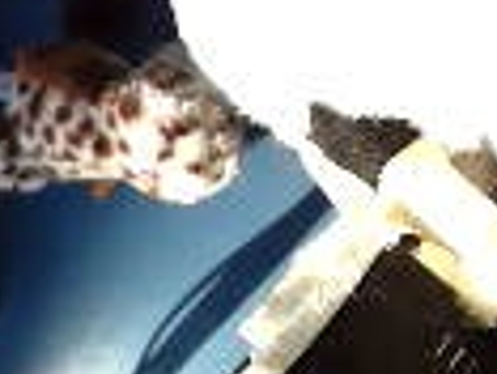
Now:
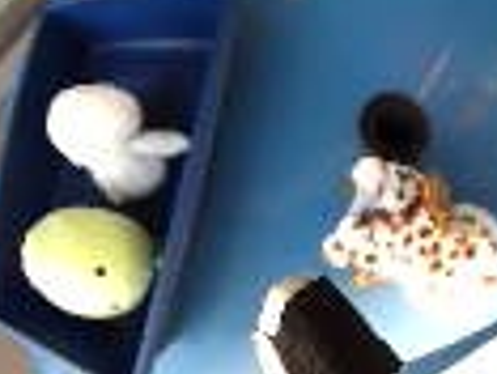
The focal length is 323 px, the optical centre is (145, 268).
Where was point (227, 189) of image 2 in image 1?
out of view
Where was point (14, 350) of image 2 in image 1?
hidden
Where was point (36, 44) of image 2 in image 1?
out of view
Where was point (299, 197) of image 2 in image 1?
hidden
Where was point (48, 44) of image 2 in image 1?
out of view
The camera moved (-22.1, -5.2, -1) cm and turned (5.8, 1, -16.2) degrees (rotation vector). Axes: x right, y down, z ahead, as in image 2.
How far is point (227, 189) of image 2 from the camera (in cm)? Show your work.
In image 1: out of view, so can't triangulate
Depth ≈ 32.2 cm
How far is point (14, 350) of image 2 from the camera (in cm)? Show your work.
In image 1: hidden, so can't triangulate
Depth ≈ 152.5 cm
